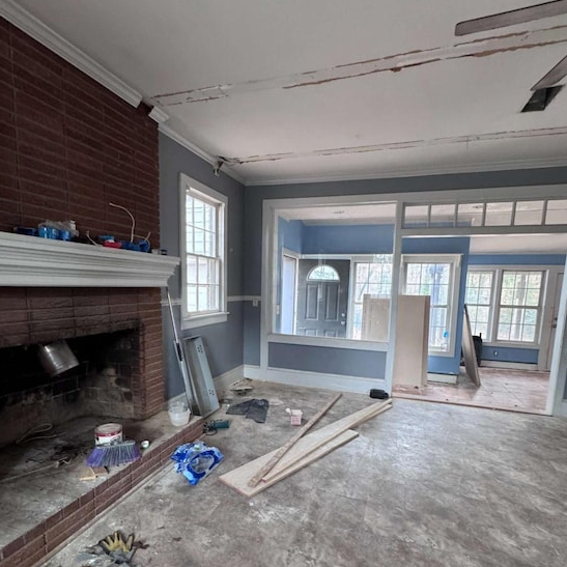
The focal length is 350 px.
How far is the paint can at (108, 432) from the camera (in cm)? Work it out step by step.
Edge pixels: (94, 434), (123, 434)
True size ≈ 20.6 cm
Size in pixels = 123 − 94 = 29 px
Distance = focal length × true size ÷ size in pixels = 350 × 20.6 ÷ 29 = 248.6 cm
